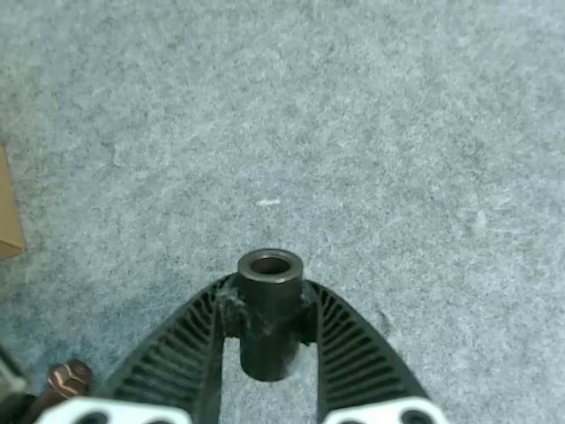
[request] Is the surface at 383,193 less than 10 centimetres from the camera?
[reply] no
[request] Estimate the distance that separates the sleeve near 267,329 and the surface at 92,49. A rough figure will do.
[reply] 23 centimetres
[request] Find the distance between the surface at 36,265 and the camera. A rough figure will do.
[reply] 21 centimetres
[request] Along the viewing direction, how far away is the sleeve near 267,329? A rough figure will do.
[reply] 11 centimetres
[request] Please estimate how far the surface at 383,193 lies from the surface at 36,265. A rough figure will do.
[reply] 19 centimetres
[request] Depth reading at the surface at 29,123? A rough figure will do.
[reply] 24 centimetres
[request] Measure the straight-line distance from the surface at 366,223 to the surface at 27,106. A rough figure will do.
[reply] 21 centimetres
